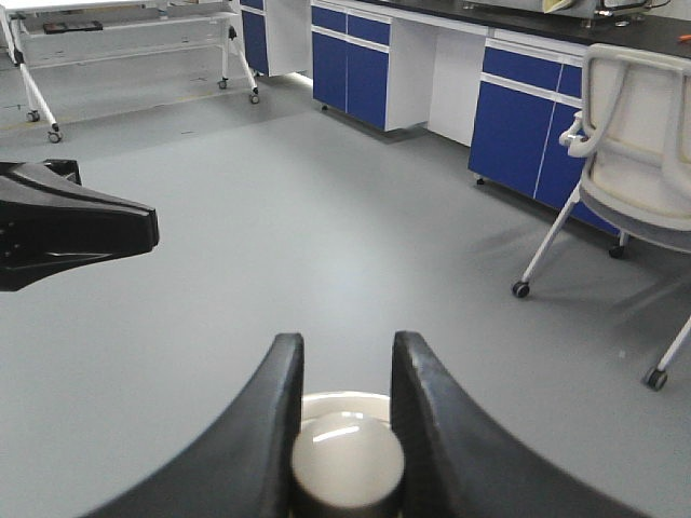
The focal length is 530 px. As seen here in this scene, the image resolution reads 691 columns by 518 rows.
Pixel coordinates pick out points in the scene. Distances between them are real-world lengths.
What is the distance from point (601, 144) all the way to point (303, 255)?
1115 mm

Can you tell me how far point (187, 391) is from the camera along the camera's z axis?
1485mm

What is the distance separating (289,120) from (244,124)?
0.297 meters

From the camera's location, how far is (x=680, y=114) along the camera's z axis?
4.043 ft

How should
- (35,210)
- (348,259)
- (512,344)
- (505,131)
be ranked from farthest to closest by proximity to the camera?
(505,131), (348,259), (512,344), (35,210)

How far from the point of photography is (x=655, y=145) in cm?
131.6

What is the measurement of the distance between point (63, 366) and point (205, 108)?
97.02 inches

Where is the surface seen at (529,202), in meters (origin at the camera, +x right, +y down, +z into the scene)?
(0.851, -0.184, 2.464)

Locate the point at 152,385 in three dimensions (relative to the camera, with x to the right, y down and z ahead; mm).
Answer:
(-542, 406, 1504)

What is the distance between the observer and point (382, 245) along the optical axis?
214.2 cm

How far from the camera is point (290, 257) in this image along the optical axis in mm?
2065

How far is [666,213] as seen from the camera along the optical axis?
4.522ft

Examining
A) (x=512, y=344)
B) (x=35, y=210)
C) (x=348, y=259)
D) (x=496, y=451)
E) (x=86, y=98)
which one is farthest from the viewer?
(x=86, y=98)

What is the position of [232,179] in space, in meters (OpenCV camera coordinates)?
(-0.566, -0.314, 2.671)

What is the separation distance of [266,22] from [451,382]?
161.57 inches

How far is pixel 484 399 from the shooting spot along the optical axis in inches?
57.08

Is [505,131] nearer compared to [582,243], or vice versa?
[582,243]

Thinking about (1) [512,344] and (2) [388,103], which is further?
(2) [388,103]

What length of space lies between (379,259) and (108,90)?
2.862m

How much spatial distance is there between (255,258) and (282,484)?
2.004 meters

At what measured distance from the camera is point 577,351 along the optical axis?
5.284 ft

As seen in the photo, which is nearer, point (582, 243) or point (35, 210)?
point (35, 210)

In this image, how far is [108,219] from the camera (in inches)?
10.45
